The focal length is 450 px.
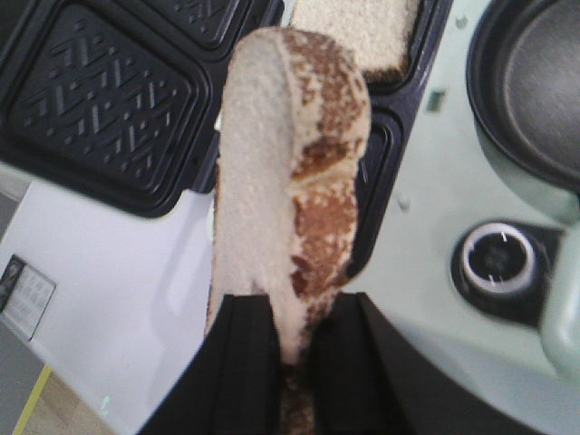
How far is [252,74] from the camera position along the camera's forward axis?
0.340 ft

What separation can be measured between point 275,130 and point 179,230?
0.385 metres

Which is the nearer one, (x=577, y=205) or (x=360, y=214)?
(x=577, y=205)

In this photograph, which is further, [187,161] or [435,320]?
[187,161]

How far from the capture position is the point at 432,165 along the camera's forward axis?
10.72 inches

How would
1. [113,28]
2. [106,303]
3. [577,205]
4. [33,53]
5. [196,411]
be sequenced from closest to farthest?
[196,411]
[577,205]
[33,53]
[113,28]
[106,303]

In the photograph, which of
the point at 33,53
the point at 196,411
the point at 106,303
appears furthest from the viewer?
the point at 106,303

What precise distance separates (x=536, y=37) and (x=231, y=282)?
0.797ft

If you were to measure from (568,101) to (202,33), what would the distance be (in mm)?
253

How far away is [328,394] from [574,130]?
0.223 meters

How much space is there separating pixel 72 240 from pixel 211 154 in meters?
0.289

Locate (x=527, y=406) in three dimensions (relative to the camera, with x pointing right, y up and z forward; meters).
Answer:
(0.134, -0.111, 0.251)

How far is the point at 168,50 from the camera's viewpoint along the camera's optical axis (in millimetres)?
330

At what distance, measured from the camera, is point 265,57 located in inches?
3.73

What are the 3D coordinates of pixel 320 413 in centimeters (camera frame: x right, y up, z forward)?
(0.6, -3.9, 8.5)

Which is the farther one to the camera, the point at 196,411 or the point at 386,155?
the point at 386,155

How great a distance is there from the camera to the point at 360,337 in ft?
0.300

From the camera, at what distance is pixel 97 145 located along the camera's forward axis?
30.3 centimetres

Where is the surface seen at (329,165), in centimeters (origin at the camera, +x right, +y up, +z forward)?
(0.8, 0.8, 8.5)

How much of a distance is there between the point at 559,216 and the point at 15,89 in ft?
1.032

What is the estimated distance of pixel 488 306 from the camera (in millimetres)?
230

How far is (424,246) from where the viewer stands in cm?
25.8

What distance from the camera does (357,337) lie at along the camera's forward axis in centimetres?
9.2
